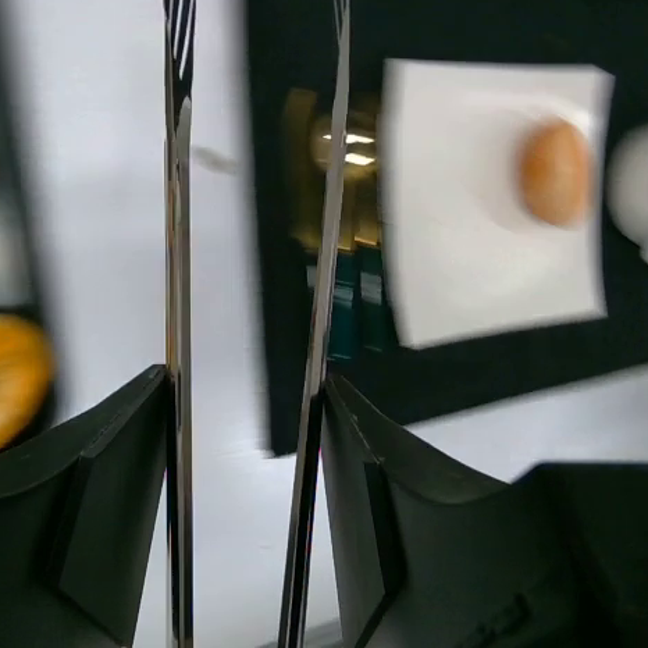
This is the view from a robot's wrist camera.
So which one is bigger in real life, the round bun at column 554, row 175 or the white square plate at column 477, row 269?
the white square plate
Seen from the wrist camera, is moving the black placemat at column 637, row 36 toward the white square plate at column 477, row 269 a move to the right or to the left?
left
On the screen, to get to the round bun at column 554, row 175, which vertical direction does the black placemat at column 637, row 36 need to take?
down
Quick one: in the image, is the white square plate at column 477, row 269 down or up from the black placemat at column 637, row 36?
down
